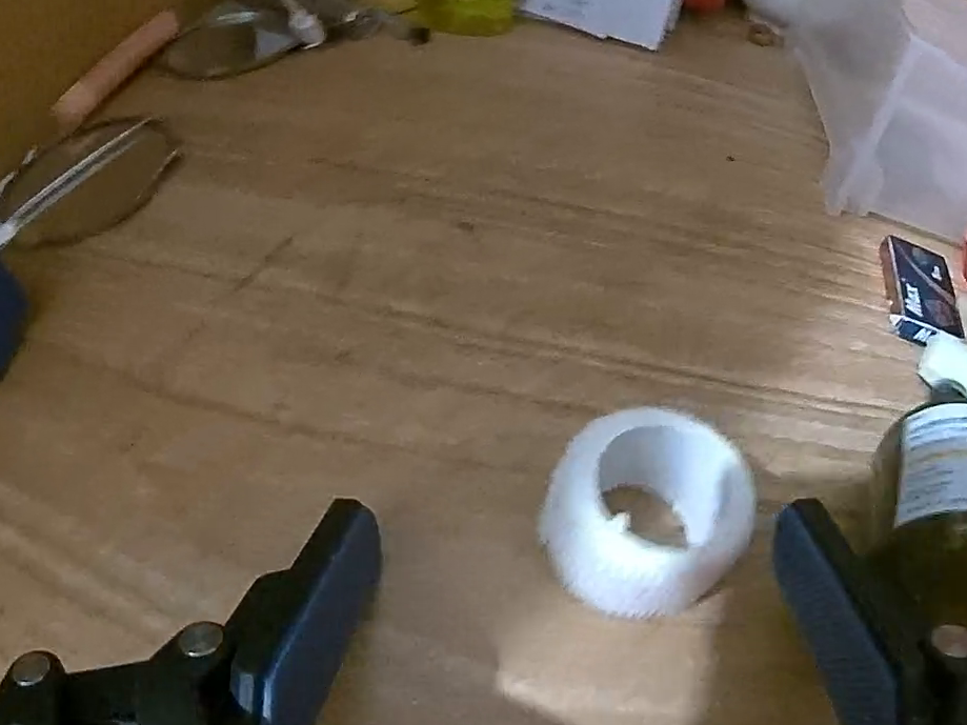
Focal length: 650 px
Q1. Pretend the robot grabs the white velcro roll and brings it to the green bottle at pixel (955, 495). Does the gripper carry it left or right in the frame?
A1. right

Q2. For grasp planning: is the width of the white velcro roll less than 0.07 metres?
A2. yes

